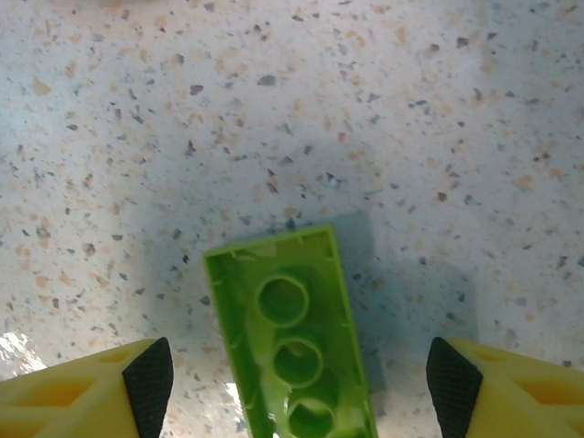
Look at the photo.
Tell me the distance from the viewpoint to the surface at (x=523, y=315). Roughly is fine. 9 cm
From this vantage point, how far off is the surface at (x=537, y=95)? Roughly is fine. 9 cm
In three-dimensional space, how far apart are the surface at (x=537, y=95) and the surface at (x=570, y=176)? Roughly is fine. 2 cm
The surface at (x=417, y=416): less than 7.2 cm from camera? No
What's the camera's distance to the surface at (x=139, y=225)? Roughly is fine. 10 cm
distance the surface at (x=203, y=221) and the surface at (x=417, y=416)
Roughly is fine. 8 cm
